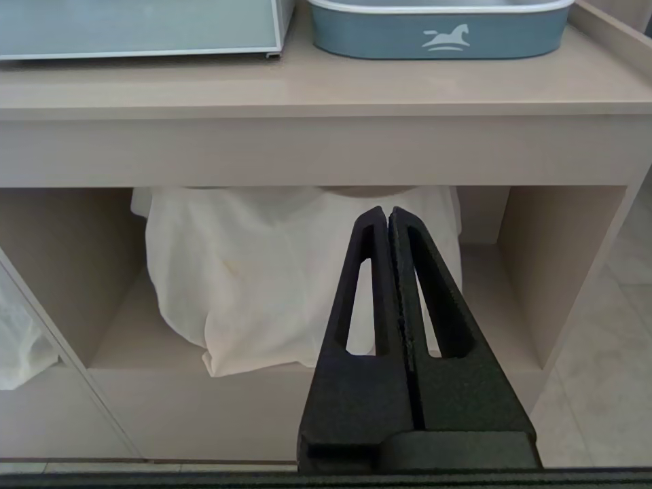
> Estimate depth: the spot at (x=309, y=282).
About 72.7 centimeters.
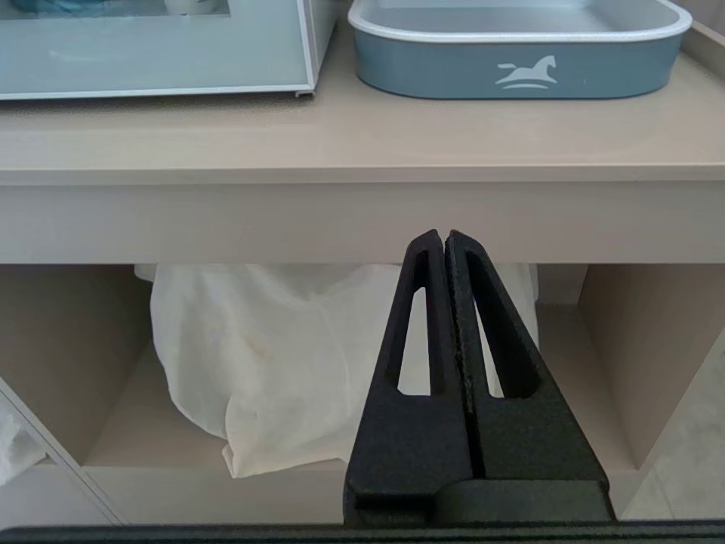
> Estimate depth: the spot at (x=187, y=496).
About 79.2 centimeters.
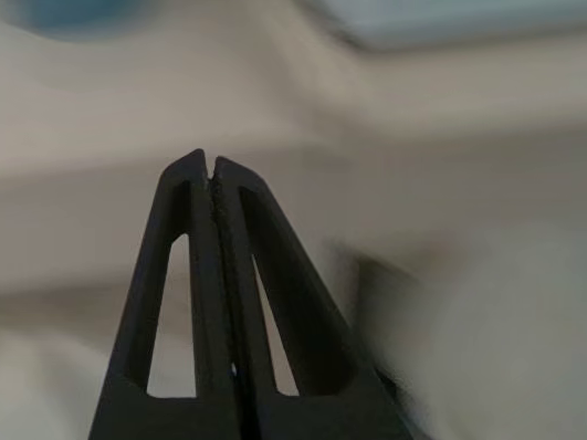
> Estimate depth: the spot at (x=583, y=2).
About 58.1 centimeters.
